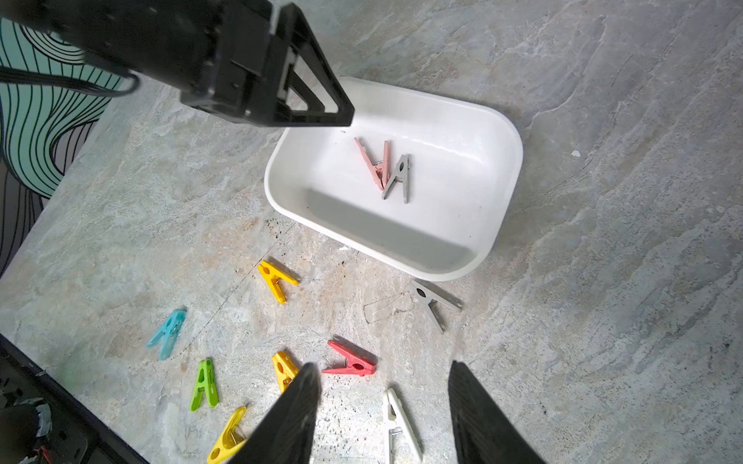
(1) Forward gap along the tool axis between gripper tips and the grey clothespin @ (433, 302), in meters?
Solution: 0.145
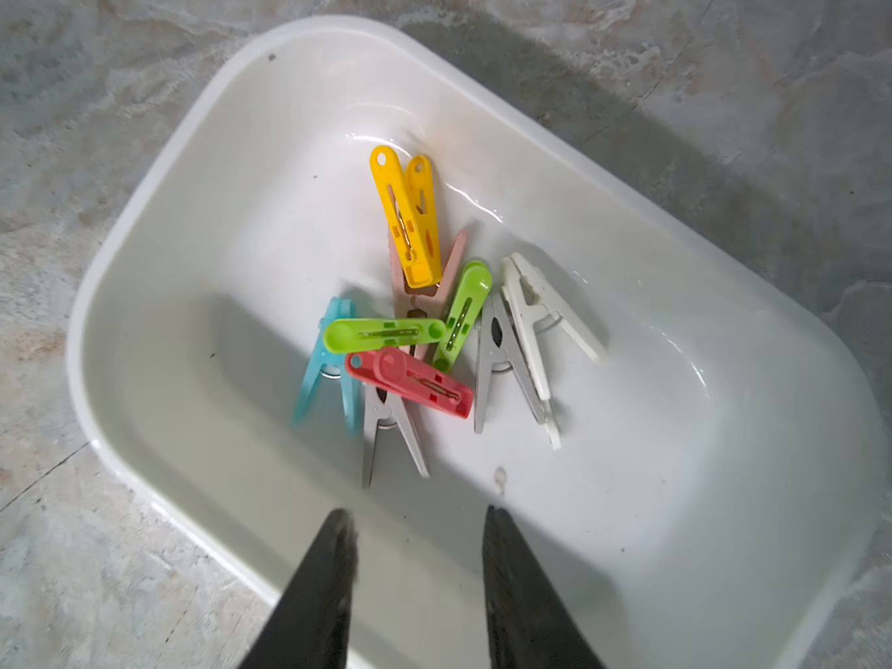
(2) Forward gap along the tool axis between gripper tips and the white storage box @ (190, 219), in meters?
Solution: 0.100
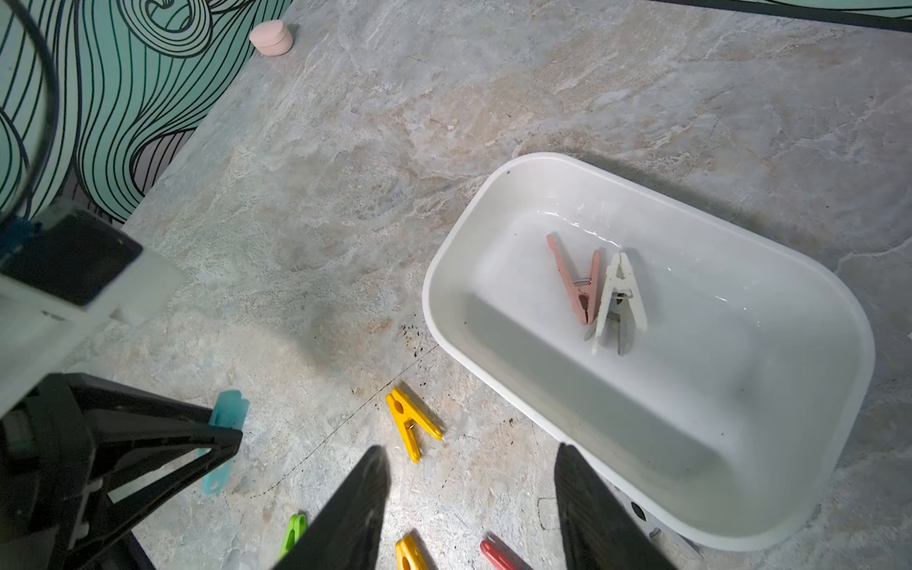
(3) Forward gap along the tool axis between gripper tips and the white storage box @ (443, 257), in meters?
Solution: 0.163
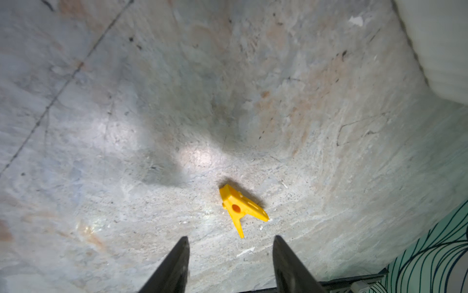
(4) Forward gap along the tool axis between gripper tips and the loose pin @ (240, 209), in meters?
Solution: 0.037
